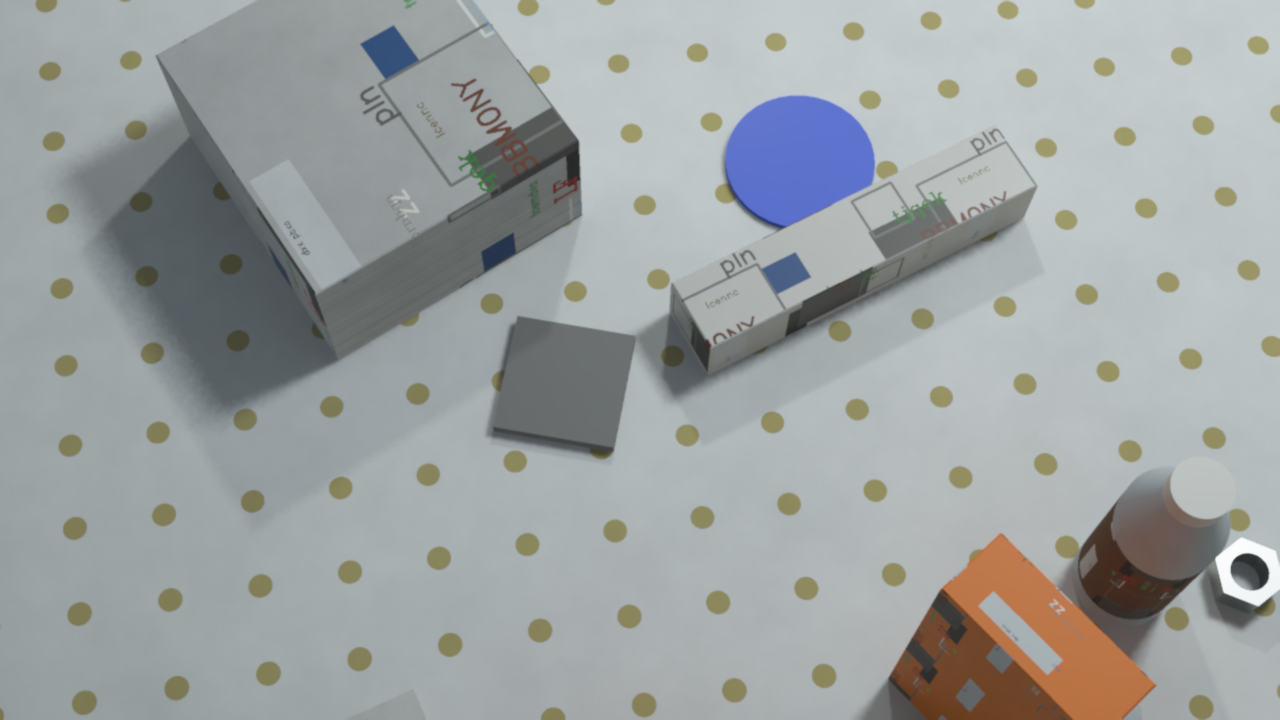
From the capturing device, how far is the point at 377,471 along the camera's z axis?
1024mm

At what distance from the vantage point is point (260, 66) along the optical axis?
101.6 cm

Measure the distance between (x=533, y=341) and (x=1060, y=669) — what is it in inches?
14.40

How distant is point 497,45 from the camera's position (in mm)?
1022

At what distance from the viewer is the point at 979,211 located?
104.2cm

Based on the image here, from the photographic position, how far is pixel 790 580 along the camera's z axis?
3.292 feet

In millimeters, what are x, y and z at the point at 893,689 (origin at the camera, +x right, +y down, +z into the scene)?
(131, 171, 982)

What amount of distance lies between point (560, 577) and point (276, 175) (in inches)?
10.18

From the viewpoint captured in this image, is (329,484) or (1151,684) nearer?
(1151,684)

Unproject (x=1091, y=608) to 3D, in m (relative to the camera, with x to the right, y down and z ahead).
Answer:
(0.237, 0.130, 0.993)

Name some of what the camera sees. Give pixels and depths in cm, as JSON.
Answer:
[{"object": "nut", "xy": [1258, 562], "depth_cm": 99.9}, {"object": "tile", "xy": [564, 383], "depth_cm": 103.7}]

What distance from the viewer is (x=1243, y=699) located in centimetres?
98.2

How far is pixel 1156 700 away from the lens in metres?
0.981

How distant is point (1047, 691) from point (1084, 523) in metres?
0.229

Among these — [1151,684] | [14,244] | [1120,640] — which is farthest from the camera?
[14,244]

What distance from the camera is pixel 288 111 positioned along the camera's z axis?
39.58 inches

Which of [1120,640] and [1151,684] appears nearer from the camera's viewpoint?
[1151,684]

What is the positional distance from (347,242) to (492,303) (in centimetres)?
11.3
